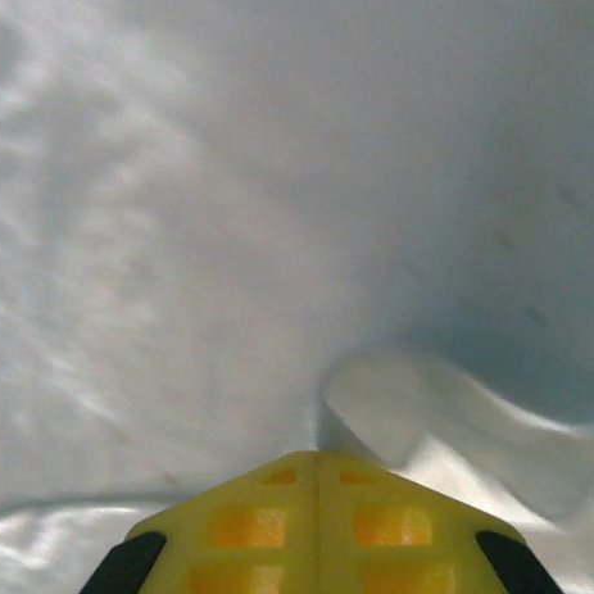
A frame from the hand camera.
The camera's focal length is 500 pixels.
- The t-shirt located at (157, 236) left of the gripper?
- Yes.
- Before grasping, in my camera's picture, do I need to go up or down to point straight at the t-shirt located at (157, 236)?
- Up.
